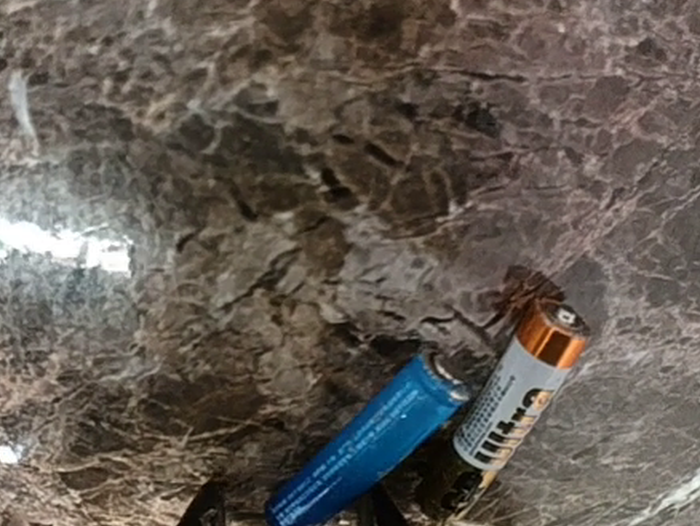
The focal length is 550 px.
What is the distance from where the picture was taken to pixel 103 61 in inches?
2.28

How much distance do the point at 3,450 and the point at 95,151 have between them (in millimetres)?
66

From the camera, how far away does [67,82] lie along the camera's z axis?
58mm

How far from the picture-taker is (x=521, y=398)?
0.076m

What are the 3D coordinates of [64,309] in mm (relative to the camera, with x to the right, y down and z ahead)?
(-42, 7, 73)

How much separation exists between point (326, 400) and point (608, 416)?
0.180 feet

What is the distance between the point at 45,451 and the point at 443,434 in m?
0.073

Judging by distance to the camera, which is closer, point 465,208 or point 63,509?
point 465,208

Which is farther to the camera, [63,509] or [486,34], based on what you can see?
[63,509]

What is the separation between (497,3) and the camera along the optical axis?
60mm

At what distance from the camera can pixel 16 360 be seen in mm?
77

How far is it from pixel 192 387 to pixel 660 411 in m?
0.090

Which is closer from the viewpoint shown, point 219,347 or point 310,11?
point 310,11

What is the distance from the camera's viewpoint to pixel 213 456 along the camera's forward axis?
3.52 inches

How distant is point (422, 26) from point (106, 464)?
0.292 feet

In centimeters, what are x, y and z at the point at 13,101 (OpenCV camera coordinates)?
(-4.3, -2.0, 5.9)

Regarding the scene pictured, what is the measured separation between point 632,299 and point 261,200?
6.1 cm

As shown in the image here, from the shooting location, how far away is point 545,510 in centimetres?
10.8

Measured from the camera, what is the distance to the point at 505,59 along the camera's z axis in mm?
63

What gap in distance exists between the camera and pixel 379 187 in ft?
0.228

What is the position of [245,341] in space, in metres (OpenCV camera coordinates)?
(-0.015, 0.012, 0.079)
